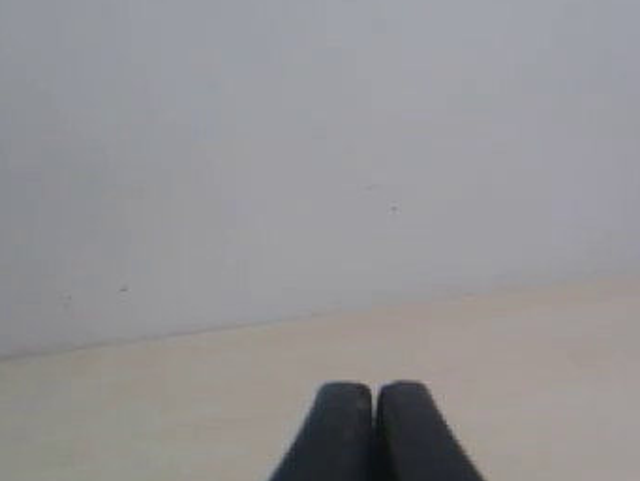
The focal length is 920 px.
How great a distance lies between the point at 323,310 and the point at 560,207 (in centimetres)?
21.6

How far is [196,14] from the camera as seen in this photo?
68.1 centimetres

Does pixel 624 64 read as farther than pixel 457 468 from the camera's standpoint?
Yes

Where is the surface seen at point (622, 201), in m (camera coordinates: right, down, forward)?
(0.249, -0.032, 0.752)

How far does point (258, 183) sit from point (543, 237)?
0.791 ft

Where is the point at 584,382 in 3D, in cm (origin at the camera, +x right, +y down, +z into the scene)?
(17.8, 9.5, 62.1)

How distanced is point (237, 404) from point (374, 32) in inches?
11.42

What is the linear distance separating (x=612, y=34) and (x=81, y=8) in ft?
1.30

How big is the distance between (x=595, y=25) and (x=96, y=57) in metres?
0.38

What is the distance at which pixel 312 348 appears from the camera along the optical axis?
727 mm

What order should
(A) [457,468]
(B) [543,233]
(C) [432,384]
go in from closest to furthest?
(A) [457,468] < (C) [432,384] < (B) [543,233]

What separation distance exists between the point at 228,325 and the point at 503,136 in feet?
0.91

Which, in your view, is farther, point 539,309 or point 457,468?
point 539,309

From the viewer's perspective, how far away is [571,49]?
0.70 metres

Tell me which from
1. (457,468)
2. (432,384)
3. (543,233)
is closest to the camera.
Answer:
(457,468)

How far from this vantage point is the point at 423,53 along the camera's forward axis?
69.7 centimetres

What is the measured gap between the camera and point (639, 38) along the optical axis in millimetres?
694

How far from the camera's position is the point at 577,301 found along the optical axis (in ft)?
2.42

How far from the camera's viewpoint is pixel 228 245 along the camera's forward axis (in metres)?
0.76

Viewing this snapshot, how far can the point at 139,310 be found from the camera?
782mm

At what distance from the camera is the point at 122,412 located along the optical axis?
0.67m

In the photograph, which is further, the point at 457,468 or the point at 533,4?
the point at 533,4

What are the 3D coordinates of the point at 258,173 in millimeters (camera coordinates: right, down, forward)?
(-49, -53, 735)
